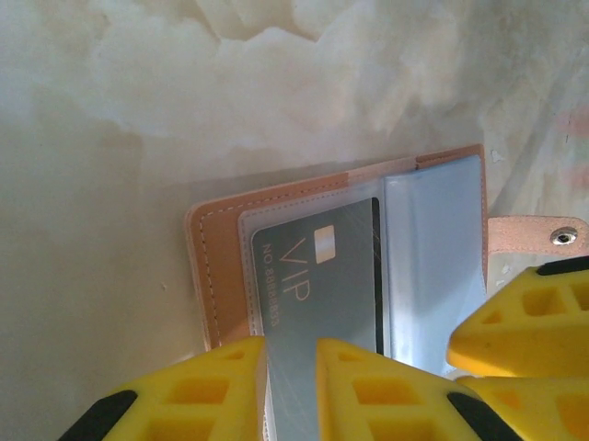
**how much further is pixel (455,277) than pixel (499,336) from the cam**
5.8 cm

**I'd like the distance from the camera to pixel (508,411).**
8.7 cm

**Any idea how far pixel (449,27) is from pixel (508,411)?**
15.0 cm

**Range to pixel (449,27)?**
15.7 cm

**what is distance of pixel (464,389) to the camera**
6.5 cm

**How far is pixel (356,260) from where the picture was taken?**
12.3 cm

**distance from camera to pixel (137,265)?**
8.8 cm

